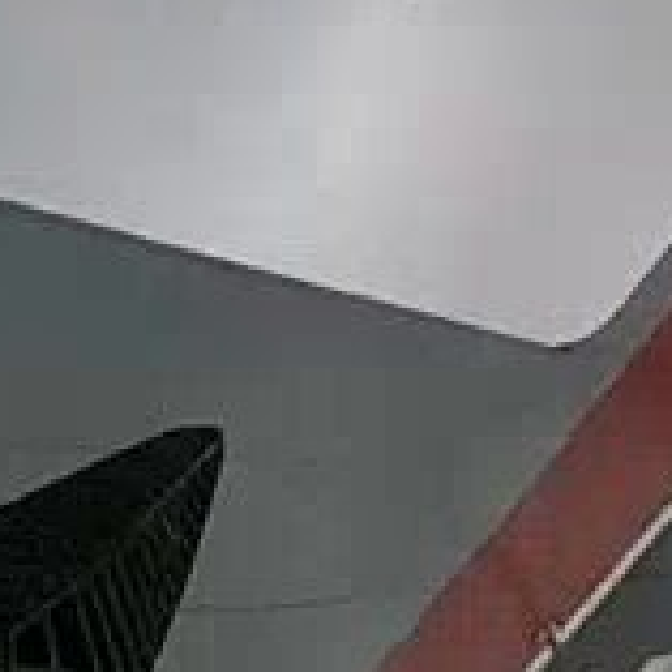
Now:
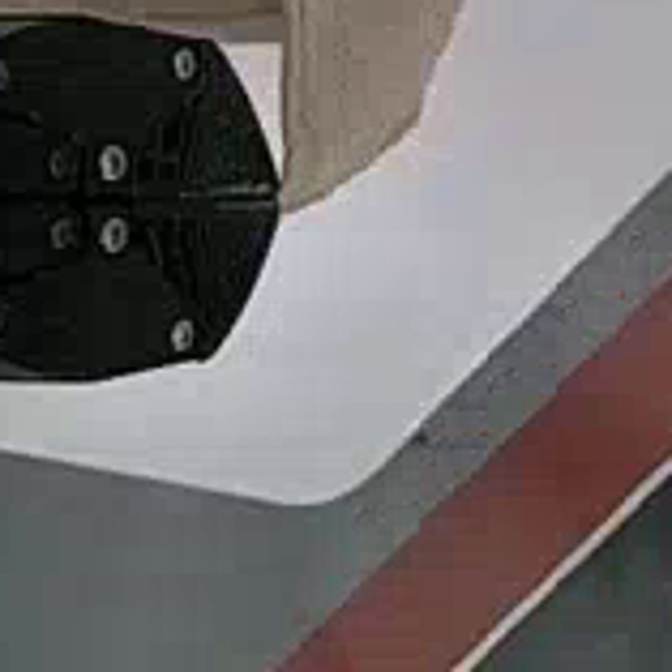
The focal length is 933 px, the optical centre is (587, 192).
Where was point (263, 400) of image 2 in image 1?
[536, 227]
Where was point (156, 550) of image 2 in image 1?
[339, 467]
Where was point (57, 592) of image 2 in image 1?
[258, 512]
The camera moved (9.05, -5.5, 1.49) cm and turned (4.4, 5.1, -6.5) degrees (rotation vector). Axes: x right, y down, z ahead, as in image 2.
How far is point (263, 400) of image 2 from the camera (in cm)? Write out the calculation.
Same point in image 1: (536, 227)
Lens distortion: small
Corrected for the turn = (536, 227) rotated by (-4.4, -5.1, 6.5) degrees = (444, 289)
Parallax in x = 444 − 263 = 181 px
Pixels from centre = 444 − 587 = -143 px
Depth = (focal length × move right − pixels from centre × move ahead) / parallax = (933 × 9.05 − (-143) × 1.49) / 181 = (8443.65 − (-213.07)) / 181 = 8656.72 / 181 = 47.8 cm
